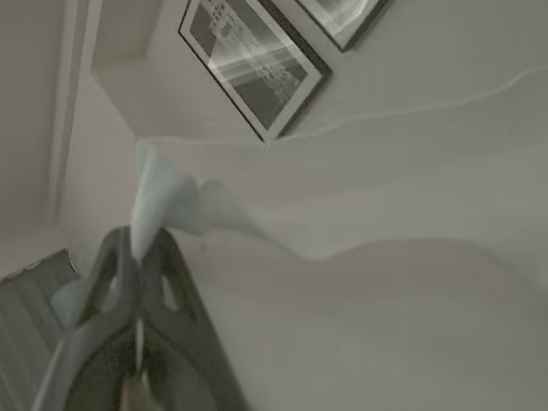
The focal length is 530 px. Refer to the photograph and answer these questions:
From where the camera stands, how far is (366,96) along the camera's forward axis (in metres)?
1.65

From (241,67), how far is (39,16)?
0.93 meters

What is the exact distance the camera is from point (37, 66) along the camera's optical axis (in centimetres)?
229.6

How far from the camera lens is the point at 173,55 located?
7.265ft

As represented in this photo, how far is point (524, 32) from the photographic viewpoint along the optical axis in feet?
4.26

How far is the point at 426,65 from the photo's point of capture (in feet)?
4.88

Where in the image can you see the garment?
(468, 158)

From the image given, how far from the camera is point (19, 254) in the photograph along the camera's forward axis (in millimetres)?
3515

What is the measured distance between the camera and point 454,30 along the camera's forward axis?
4.586 ft

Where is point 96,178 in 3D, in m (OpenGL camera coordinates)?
(-0.922, 0.147, -2.654)

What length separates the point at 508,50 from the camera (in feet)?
4.38

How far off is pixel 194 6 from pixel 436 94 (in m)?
0.99

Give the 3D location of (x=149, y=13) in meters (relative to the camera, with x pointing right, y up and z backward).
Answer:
(-0.517, 0.818, -2.164)
